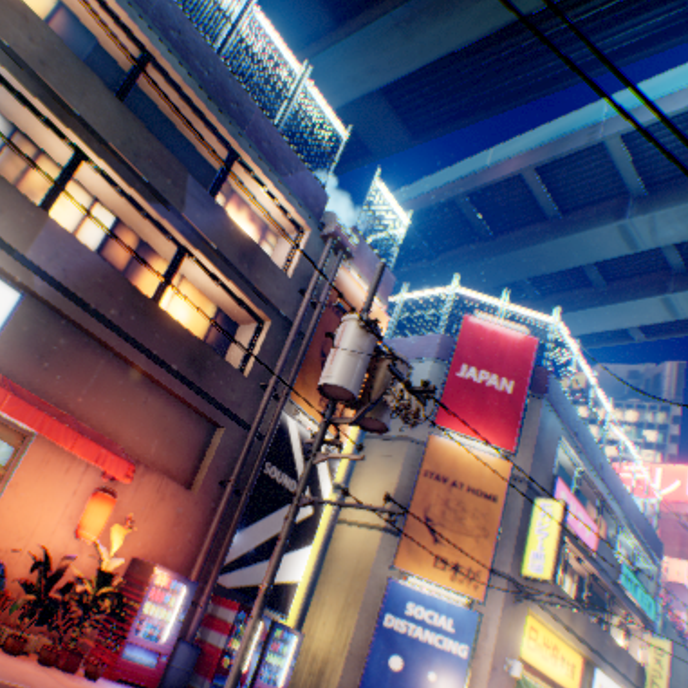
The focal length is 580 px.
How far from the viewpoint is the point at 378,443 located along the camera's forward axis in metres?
19.2

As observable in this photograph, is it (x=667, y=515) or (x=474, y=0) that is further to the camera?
(x=667, y=515)

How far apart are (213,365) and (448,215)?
2311cm

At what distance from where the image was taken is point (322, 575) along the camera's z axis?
17252mm

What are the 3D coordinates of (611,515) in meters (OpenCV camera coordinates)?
(10.95, 7.31, 25.77)

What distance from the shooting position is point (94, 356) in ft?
35.0

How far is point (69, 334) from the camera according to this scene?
10303 mm

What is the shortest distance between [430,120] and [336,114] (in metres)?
4.69

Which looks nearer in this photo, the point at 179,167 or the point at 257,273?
the point at 179,167

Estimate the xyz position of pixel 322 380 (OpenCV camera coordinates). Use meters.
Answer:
(-0.48, 0.72, 11.09)

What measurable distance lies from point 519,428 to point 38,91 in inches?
631

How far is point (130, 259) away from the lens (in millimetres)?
12367

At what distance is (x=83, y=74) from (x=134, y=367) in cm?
566

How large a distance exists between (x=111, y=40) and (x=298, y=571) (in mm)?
12856

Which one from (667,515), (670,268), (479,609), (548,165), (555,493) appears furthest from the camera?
(667,515)

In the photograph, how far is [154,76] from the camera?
42.0ft

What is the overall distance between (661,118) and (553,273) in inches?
1173

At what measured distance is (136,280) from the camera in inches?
489

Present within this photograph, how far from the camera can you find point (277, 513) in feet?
44.4

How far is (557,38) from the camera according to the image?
25205 mm

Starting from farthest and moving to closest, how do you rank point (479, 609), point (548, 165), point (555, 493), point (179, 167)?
point (548, 165) → point (555, 493) → point (479, 609) → point (179, 167)

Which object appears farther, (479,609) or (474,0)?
(474,0)

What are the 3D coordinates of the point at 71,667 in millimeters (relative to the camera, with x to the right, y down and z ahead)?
(-4347, 5163, 8302)
